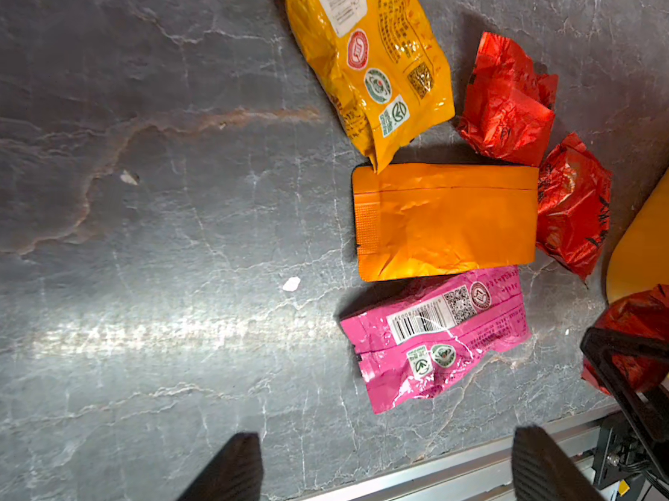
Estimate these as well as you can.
To point my fingers straight at the yellow barcode packet @ (362,30), up or down in my image?
up

how far ahead along the gripper direction is the yellow barcode packet @ (362,30)
No need to be exact.
0.12 metres

What is the forward (approach-axis) distance from the jaw tips to the pink printed packet @ (422,338)? No need to be exact.
0.10 metres

Relative to the gripper, is the pink printed packet @ (422,338) on the left? Yes or no?
no

